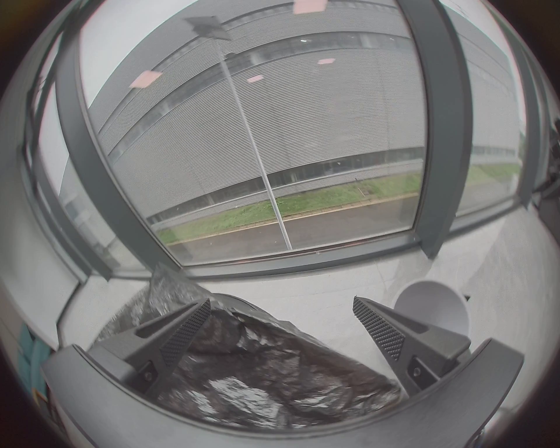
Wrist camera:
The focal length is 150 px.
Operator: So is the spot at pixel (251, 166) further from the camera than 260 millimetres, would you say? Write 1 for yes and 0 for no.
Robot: 1
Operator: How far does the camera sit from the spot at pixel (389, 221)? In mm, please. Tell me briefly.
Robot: Around 595 millimetres.
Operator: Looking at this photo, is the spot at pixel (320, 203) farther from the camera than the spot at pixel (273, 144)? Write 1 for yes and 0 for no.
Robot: 1
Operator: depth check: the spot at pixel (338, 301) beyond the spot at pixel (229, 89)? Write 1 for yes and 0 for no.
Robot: 1
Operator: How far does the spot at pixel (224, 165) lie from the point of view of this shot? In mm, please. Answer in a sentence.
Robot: It's 476 millimetres away.
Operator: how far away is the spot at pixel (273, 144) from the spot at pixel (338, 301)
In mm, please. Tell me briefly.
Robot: Around 606 millimetres, point to point.
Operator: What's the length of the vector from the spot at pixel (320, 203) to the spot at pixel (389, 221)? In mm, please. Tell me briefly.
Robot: Roughly 352 millimetres.
